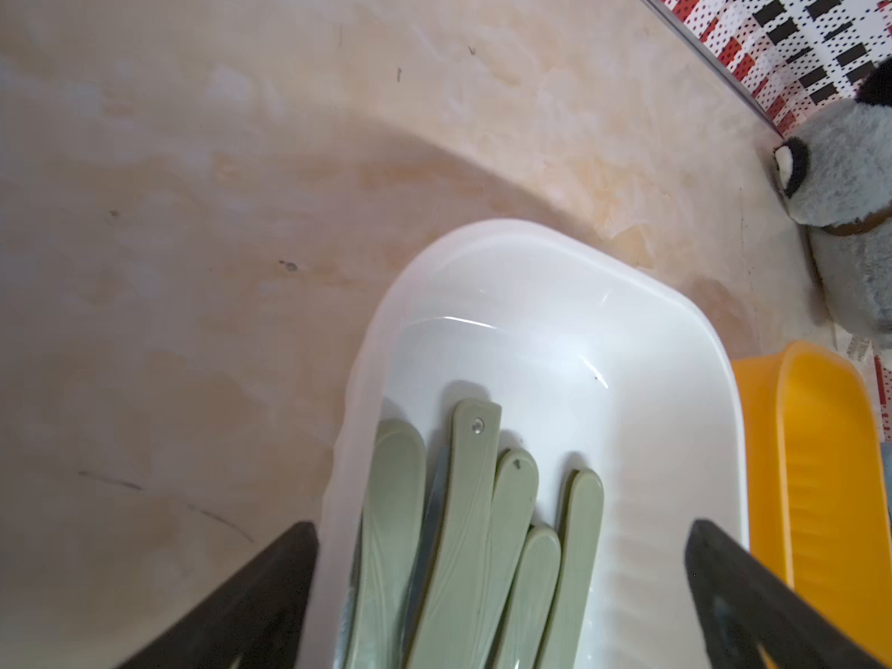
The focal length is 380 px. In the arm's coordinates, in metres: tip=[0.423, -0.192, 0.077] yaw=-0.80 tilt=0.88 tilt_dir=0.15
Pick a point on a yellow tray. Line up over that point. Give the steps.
Yellow tray: pixel (818, 502)
Spot straight below the gripper: (418, 504)
Offset right in the picture ≈ 0.334 m
Offset up in the picture ≈ -0.037 m
Picture right, in the arm's axes = (cos(yaw), sin(yaw)) = (cos(-0.80), sin(-0.80)) = (0.697, -0.717)
Picture up, in the arm's axes = (-sin(yaw), cos(yaw)) = (0.717, 0.697)
Move = offset right × picture right + offset up × picture up = 0.334 × (0.697, -0.717) + (-0.037) × (0.717, 0.697) = (0.206, -0.265) m
New position = tip + move = (0.423, -0.192) + (0.206, -0.265) = (0.629, -0.457) m
Distance to move = √(0.206² + (-0.265)²) = 0.336 m
Already lined up (within 0.02 m)? 0.336 ≥ 0.02, so no
